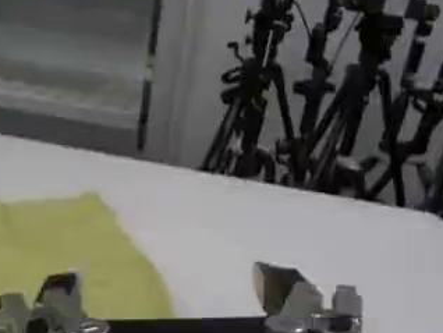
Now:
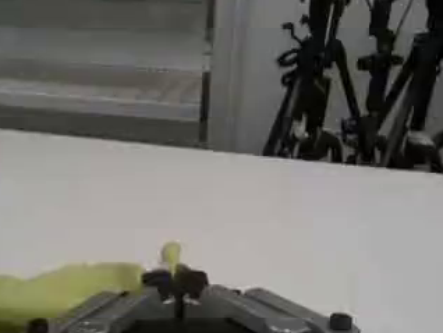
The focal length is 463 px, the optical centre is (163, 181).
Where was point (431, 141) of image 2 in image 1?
[357, 166]
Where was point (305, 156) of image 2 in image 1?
[240, 172]
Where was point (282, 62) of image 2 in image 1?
[226, 78]
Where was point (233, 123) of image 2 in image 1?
[172, 134]
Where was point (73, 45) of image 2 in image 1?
[21, 42]
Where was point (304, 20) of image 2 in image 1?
[248, 41]
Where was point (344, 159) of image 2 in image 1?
[278, 178]
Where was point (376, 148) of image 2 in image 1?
[308, 169]
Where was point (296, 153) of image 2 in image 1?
[232, 168]
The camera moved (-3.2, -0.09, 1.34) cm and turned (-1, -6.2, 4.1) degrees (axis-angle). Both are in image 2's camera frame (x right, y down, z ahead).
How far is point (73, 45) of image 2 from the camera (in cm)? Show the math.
Match in image 1: (21, 42)
Lens distortion: small
Corrected for the turn = (21, 42) rotated by (1, 6.2, -4.1) degrees = (64, 46)
Shift in x = 64 − 73 = -9 px, too small to triangulate
Estimated depth ≈ 145.4 cm
